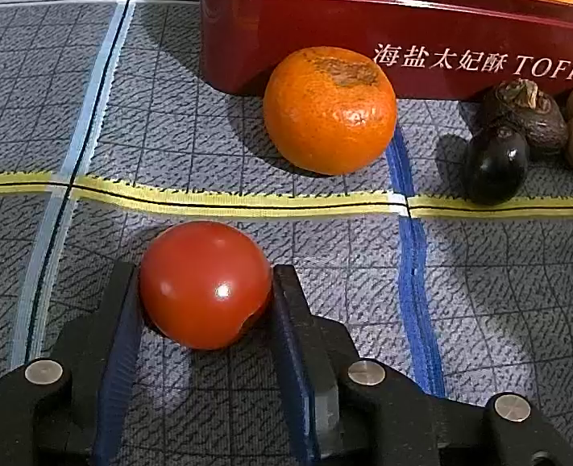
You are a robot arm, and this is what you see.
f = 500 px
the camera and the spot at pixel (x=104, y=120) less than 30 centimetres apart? yes
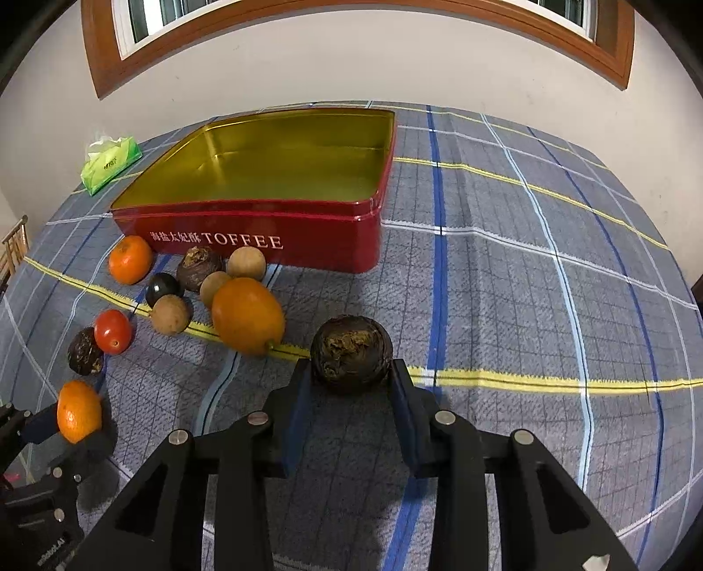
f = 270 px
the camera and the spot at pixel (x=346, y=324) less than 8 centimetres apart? no
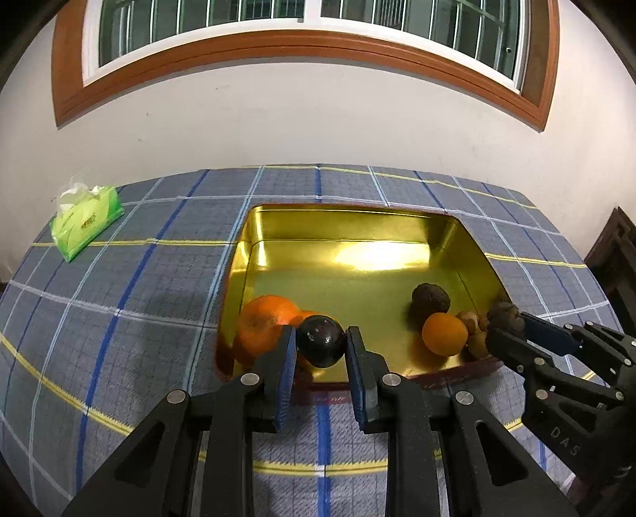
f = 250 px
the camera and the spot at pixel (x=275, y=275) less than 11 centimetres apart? no
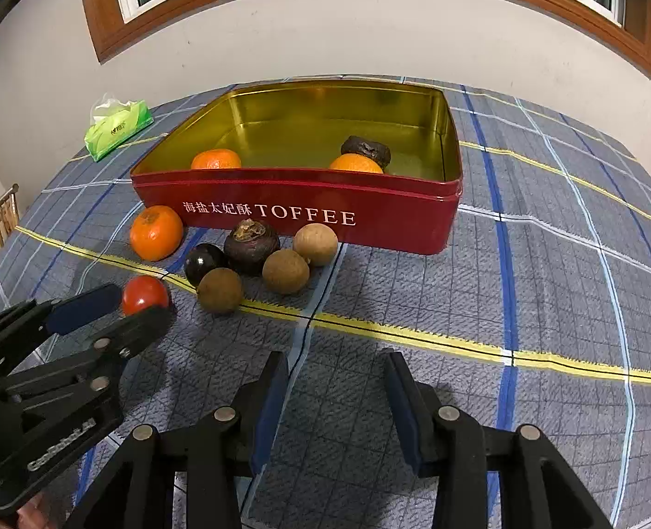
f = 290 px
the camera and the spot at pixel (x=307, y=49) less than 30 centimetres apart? no
